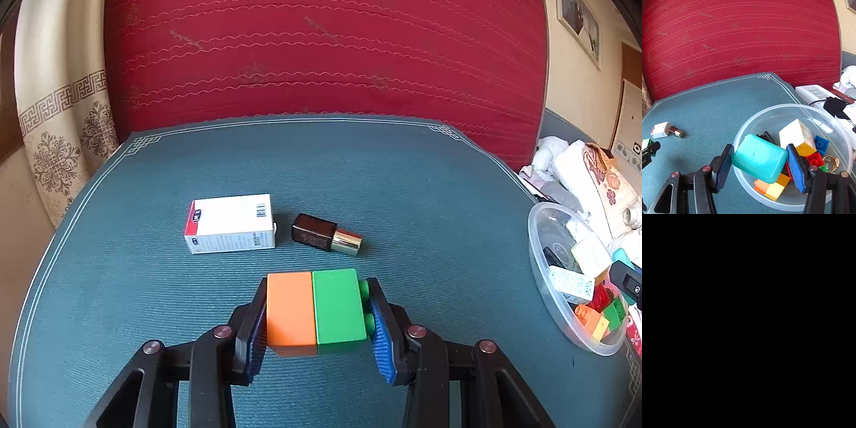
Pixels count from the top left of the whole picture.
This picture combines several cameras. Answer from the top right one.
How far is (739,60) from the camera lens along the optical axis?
635mm

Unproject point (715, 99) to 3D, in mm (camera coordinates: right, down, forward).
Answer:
(-130, -31, 424)

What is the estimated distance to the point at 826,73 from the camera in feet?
2.502

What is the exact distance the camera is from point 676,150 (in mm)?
232

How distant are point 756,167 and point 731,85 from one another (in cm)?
46.0

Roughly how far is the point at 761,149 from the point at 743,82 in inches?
17.89

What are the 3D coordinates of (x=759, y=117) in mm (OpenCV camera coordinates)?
(22, 23, 245)

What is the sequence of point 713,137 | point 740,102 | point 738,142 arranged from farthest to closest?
point 740,102 > point 713,137 > point 738,142

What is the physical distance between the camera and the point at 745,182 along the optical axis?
13.3 centimetres

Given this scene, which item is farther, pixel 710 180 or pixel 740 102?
pixel 740 102

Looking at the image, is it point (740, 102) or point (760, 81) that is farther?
point (760, 81)

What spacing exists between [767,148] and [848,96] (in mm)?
957

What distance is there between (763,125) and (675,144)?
244 millimetres

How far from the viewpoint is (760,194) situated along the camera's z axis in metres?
0.118

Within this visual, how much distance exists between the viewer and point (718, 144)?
0.786 ft

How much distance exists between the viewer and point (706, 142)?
0.819 ft

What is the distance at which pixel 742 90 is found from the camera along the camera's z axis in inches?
17.93
